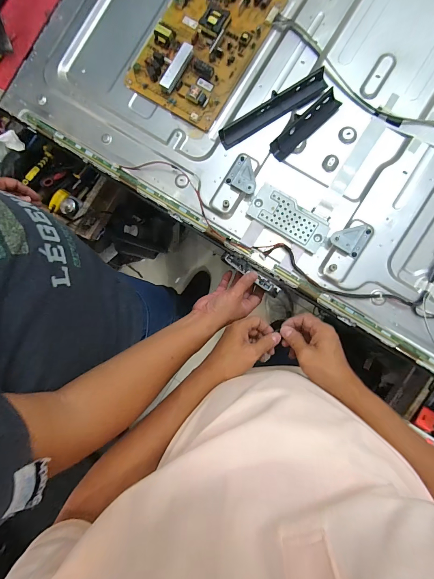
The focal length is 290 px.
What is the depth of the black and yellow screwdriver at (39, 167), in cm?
70.0
